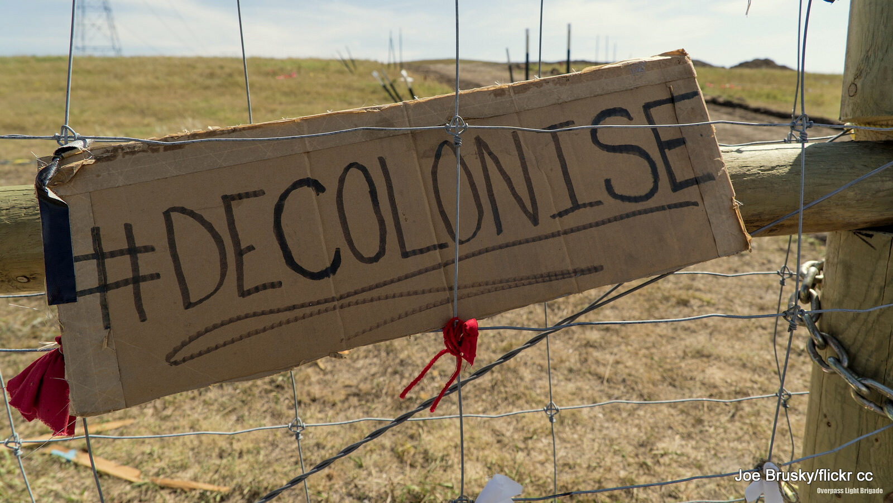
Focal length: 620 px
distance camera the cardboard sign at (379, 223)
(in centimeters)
Approximately 56.7 centimeters
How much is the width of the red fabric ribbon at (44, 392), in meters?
Approximately 0.053 meters
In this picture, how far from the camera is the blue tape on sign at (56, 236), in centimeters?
Approximately 52.4 centimeters
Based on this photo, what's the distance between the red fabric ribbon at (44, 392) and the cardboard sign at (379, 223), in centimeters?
Approximately 33.3 centimeters
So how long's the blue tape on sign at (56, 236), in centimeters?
Approximately 13.0 centimeters
